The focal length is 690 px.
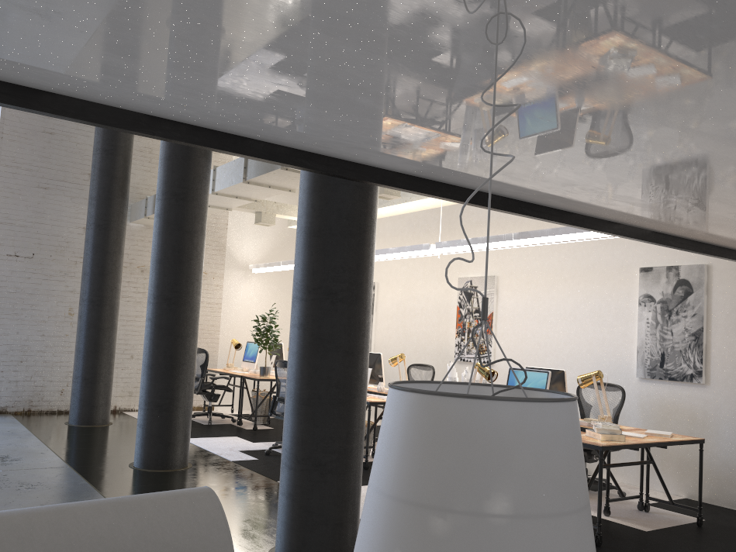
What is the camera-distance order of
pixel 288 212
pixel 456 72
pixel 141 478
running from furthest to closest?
1. pixel 288 212
2. pixel 141 478
3. pixel 456 72

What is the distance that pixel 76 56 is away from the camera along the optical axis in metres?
2.29

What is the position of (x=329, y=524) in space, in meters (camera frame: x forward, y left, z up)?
(4.16, 0.23, -1.51)

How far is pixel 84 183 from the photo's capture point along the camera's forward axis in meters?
10.7

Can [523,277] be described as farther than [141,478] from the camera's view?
Yes

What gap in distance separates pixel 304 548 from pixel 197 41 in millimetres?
3115

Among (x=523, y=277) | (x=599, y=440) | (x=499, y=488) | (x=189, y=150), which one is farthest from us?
(x=523, y=277)

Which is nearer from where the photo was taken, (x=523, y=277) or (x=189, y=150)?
(x=189, y=150)

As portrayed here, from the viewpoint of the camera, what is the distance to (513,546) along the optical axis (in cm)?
100

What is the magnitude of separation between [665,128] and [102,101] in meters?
2.21

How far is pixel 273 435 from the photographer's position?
933 centimetres

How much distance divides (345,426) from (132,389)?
7.67 meters

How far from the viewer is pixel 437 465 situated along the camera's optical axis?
1048 mm

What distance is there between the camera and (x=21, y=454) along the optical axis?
7.06 meters

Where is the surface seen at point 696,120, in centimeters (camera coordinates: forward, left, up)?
(255, -121, 58)

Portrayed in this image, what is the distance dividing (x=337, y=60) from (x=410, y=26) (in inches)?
13.4

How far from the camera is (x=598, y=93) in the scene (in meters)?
2.34

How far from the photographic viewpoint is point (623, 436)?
5.27 metres

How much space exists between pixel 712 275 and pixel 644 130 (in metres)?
4.76

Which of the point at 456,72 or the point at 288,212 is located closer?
the point at 456,72

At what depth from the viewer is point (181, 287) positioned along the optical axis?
270 inches

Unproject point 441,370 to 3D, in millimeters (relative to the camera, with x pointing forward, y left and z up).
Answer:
(9983, -1071, -1371)

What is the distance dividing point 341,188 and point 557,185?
1.34 meters
